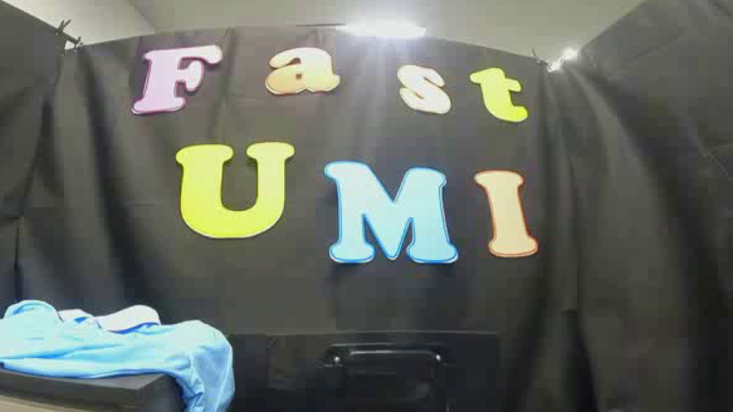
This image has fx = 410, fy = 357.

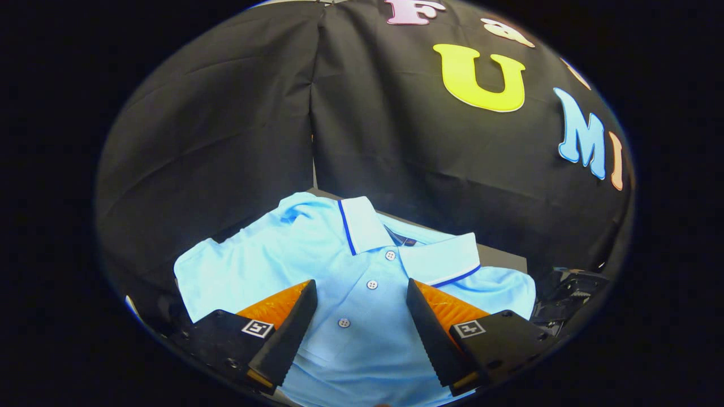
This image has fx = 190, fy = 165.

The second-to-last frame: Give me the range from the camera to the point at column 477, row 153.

Approximately 1.244 m.

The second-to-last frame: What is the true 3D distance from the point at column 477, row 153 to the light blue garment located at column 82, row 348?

I'd say 1.175 m.

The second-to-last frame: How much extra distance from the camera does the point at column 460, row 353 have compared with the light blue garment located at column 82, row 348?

0.272 m more distance.

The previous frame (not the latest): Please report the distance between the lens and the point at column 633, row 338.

It's 0.904 m away.

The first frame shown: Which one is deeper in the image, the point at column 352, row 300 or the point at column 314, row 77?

The point at column 314, row 77 is the more distant one.

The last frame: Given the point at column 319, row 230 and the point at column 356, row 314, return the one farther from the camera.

The point at column 319, row 230 is further away.

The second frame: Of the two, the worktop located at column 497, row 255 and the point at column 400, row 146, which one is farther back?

The point at column 400, row 146, by depth.

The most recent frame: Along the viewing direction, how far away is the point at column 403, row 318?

I'd estimate 0.123 m.

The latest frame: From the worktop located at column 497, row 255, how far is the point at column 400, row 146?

roughly 0.534 m

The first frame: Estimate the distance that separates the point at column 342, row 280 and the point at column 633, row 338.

Roughly 0.824 m.

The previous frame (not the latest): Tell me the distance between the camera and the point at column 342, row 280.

It's roughly 1.004 m from the lens.

